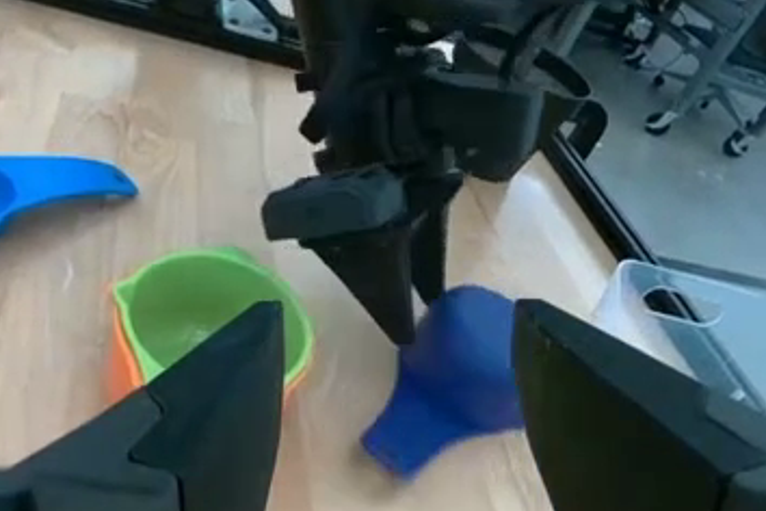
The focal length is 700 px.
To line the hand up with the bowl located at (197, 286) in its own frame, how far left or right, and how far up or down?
It's 6.8 centimeters left and 8.4 centimeters down in the gripper's frame.

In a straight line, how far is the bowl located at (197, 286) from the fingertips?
Close to 21.0 centimeters.

